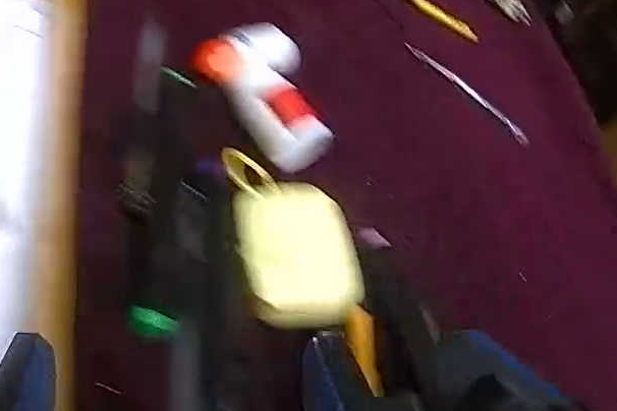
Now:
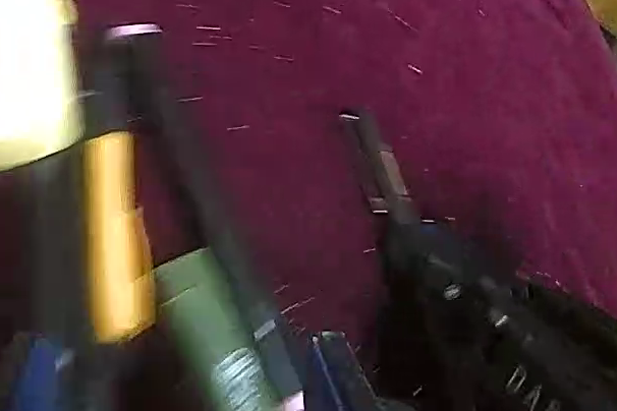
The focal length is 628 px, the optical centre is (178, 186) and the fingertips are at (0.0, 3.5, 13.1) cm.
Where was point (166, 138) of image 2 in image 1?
[391, 317]
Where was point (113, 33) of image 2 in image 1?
[360, 234]
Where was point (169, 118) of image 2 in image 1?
[391, 302]
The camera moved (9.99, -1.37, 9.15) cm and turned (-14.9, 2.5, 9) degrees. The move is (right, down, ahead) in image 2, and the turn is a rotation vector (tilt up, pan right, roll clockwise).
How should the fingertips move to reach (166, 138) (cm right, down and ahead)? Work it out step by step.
In image 1: (391, 317)
Lens distortion: too large to triangulate
Estimated depth ≈ 21.6 cm
Right of the camera = (x − centre x) × depth ÷ focal length = (166 − 178) × 21.6 ÷ 628 = -0.4 cm
Down from the camera = (y − centre y) × depth ÷ focal length = (138 − 186) × 21.6 ÷ 628 = -1.7 cm
From the fingertips = (right, down, depth) − fingertips = (-0.4, -1.7, 21.6) − (0.0, 3.5, 13.1) = (-0.4, -5.2, 8.5) cm
Would the fingertips close on that exact spot? no
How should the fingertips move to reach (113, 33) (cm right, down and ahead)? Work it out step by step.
In image 1: (360, 234)
Lens distortion: small
Without the rotation = (360, 234) rotated by (14.9, -2.5, -9) degrees = (326, 43)
Parallax in x = 326 − 113 = 213 px
Pixels from centre = 326 − 178 = 148 px
Depth = (focal length × move right − pixels from centre × move ahead) ÷ parallax = (628 × 9.99 − 148 × 9.15) ÷ 213 = (6273.72 − 1354.2) ÷ 213 = 4919.52 ÷ 213 = 23.1 cm
Right of the camera ≈ -2.4 cm
Down from the camera ≈ -5.8 cm
From the fingertips = (right, down, depth) − fingertips = (-2.4, -5.8, 23.1) − (0.0, 3.5, 13.1) = (-2.4, -9.3, 10.0) cm
Would the fingertips close on that exact spot? no
